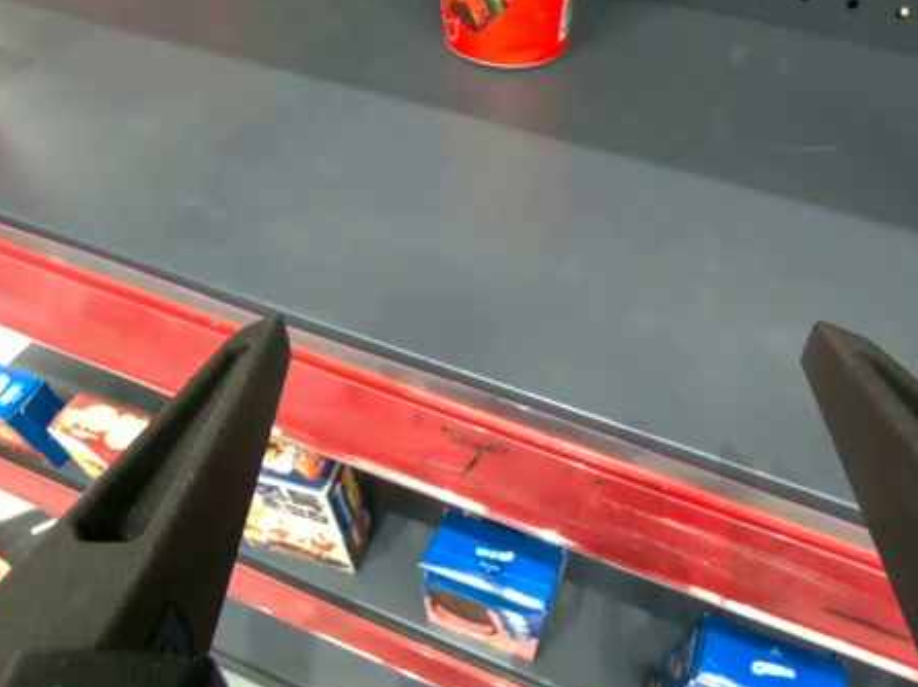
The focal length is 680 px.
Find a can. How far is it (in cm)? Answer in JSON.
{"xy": [503, 25], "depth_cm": 33.2}
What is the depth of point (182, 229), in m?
0.273
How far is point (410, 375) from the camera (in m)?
0.240
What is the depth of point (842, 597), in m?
0.210
